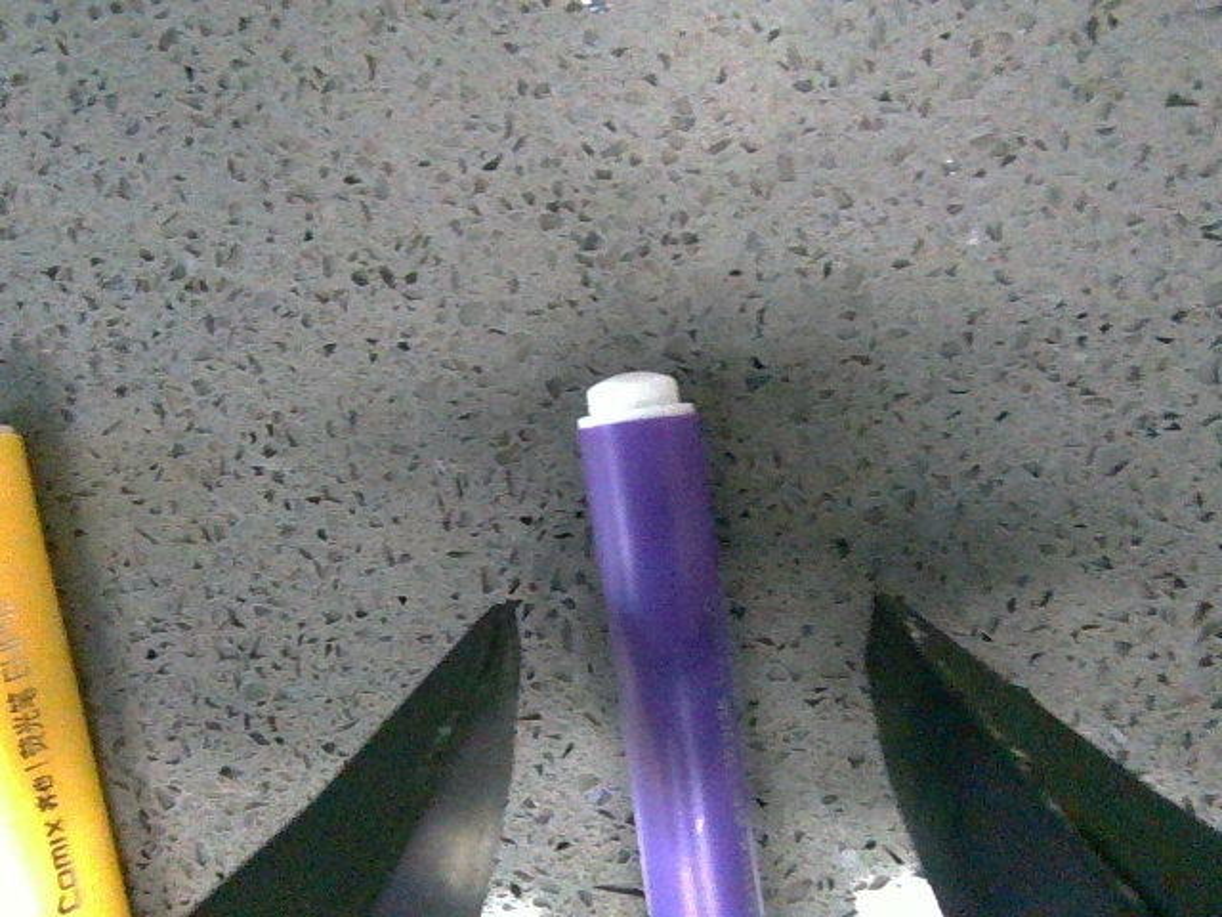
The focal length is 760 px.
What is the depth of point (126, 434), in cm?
11.3
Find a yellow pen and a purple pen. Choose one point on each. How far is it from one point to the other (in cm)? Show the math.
Yellow pen: pixel (58, 841), depth ≈ 10.9 cm
Purple pen: pixel (642, 453), depth ≈ 9.3 cm
Gap in the image plane ≈ 10.0 cm
Depth gap = 10.9 − 9.3 = 1.6 cm
Total distance = √(gap in the image plane² + depth gap²) = √(10.0² + 1.6²) = 10.1 cm
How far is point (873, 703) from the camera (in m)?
0.104
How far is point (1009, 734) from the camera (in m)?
0.074
